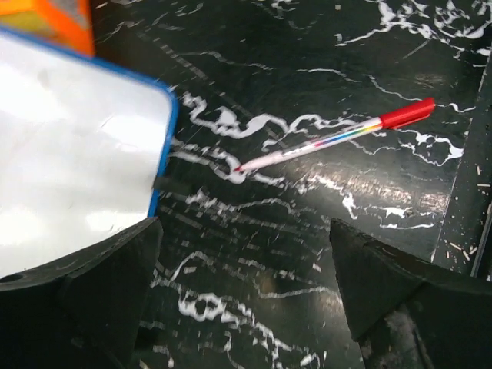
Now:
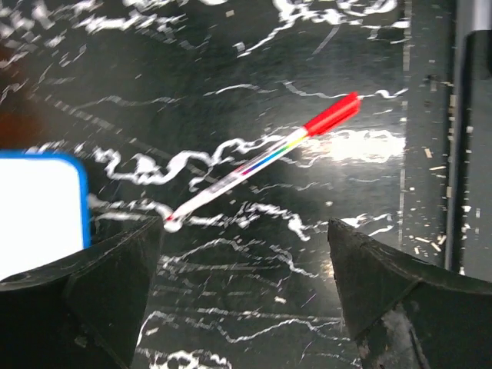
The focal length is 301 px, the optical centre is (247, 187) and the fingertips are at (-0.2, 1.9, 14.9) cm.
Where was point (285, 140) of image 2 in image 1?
[360, 125]
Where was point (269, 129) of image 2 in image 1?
[346, 113]
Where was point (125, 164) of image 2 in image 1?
[209, 113]
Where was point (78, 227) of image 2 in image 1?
[158, 155]
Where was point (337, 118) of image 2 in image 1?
[410, 117]
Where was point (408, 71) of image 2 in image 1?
[480, 94]
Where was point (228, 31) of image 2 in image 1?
[332, 21]
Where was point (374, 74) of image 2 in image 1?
[451, 89]
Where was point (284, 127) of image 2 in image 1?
[360, 115]
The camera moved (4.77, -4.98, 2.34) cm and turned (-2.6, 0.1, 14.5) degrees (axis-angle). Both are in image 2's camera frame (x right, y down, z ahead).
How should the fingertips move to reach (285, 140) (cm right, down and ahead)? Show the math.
In image 1: (360, 125)
Lens distortion: small
With the camera's turn undone = (360, 125) rotated by (2.6, -0.1, -14.5) degrees = (340, 84)
Disparity in y = 84 − 140 = -56 px
Pixels from centre = 84 − 187 = -103 px
Depth = (focal length × move down − pixels from centre × move ahead) ÷ disparity = (301 × (-4.98) − (-103) × 2.34) ÷ (-56) = (-1498.98 − (-241.02)) ÷ (-56) = -1257.96 ÷ (-56) = 22.5 cm
Right of the camera = (x − centre x) × depth ÷ focal length = (285 − 247) × 22.5 ÷ 301 = 2.8 cm
Down from the camera = (y − centre y) × depth ÷ focal length = (140 − 187) × 22.5 ÷ 301 = -3.5 cm
From the fingertips = (right, down, depth) − fingertips = (2.8, -3.5, 22.5) − (-0.2, 1.9, 14.9) = (3.0, -5.4, 7.6) cm
Is that point where the fingertips would close? no
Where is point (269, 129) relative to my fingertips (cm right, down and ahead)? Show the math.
In image 1: (346, 113)
Lens distortion: small
With the camera's turn undone = (346, 113) rotated by (2.6, -0.1, -14.5) degrees = (323, 76)
Disparity in x = 323 − 269 = 54 px
Pixels from centre = 323 − 247 = 76 px
Depth = (focal length × move right − pixels from centre × move ahead) ÷ disparity = (301 × 4.77 − 76 × 2.34) ÷ 54 = (1435.77 − 177.84) ÷ 54 = 1257.93 ÷ 54 = 23.3 cm
Right of the camera = (x − centre x) × depth ÷ focal length = (269 − 247) × 23.3 ÷ 301 = 1.7 cm
Down from the camera = (y − centre y) × depth ÷ focal length = (129 − 187) × 23.3 ÷ 301 = -4.5 cm
From the fingertips = (right, down, depth) − fingertips = (1.7, -4.5, 23.3) − (-0.2, 1.9, 14.9) = (1.9, -6.4, 8.4) cm
Is that point where the fingertips would close? no
